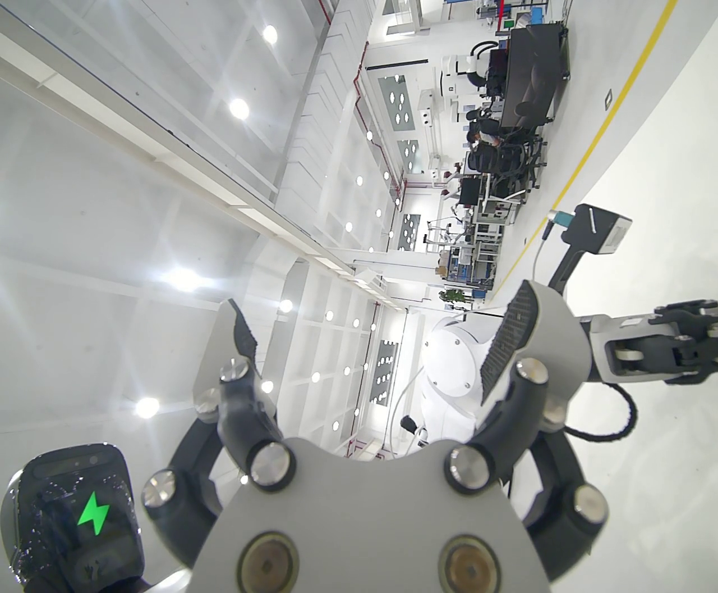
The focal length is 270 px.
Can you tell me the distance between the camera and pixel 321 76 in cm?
458.0

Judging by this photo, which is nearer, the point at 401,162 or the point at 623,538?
the point at 623,538

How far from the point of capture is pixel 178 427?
356.1 centimetres

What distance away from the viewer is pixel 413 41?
216.68 inches

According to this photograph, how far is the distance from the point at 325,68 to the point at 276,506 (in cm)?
597.1

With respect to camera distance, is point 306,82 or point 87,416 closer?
point 87,416

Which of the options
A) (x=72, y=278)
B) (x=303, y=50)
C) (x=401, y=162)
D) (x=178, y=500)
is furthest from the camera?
(x=401, y=162)

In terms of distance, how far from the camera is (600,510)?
6.7 centimetres

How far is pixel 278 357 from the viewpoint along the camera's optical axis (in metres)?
4.898

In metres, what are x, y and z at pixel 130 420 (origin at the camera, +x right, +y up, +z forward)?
(-2.730, -1.625, 2.953)

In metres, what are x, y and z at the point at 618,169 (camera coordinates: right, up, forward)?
(0.466, 0.205, 0.456)

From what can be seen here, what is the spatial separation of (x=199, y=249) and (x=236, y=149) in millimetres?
1614

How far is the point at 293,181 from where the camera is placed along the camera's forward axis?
4.462m

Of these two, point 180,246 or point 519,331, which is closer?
point 519,331

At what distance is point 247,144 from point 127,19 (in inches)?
76.05

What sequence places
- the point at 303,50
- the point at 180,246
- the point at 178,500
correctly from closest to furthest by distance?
the point at 178,500 < the point at 180,246 < the point at 303,50

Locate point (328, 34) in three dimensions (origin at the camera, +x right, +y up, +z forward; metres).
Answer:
(-0.592, 4.571, 4.716)

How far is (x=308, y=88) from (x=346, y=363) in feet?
19.955

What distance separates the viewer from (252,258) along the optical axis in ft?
13.632

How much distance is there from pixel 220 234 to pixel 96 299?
5.539 ft

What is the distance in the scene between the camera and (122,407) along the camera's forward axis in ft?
9.362

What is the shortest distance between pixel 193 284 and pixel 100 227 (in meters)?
1.206

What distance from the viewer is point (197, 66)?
321.2cm
